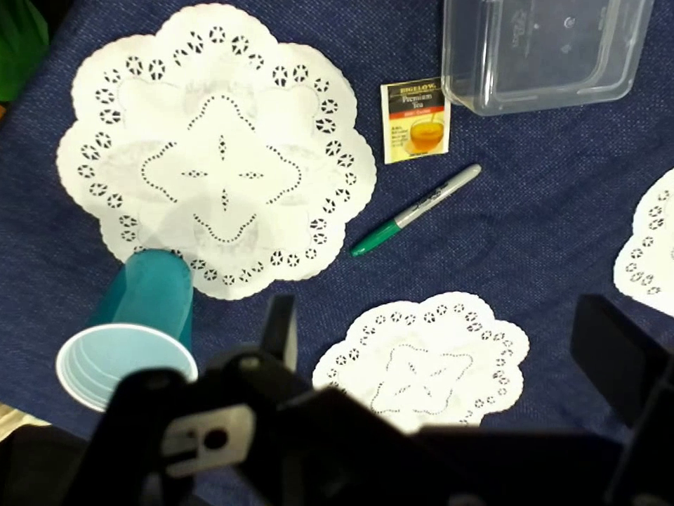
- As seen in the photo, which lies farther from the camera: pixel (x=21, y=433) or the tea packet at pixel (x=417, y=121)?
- Pixel (x=21, y=433).
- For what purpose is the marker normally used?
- Writing or drawing
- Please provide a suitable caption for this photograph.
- Assorted household items and white doilies rest on a dark blue cloth beneath a gripper.
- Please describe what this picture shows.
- The picture shows white lace-patterned doilies, a teal cup lying on its side, a tea packet, a green marker and a clear plastic container on a dark blue cloth, with dark gripper parts in the foreground.
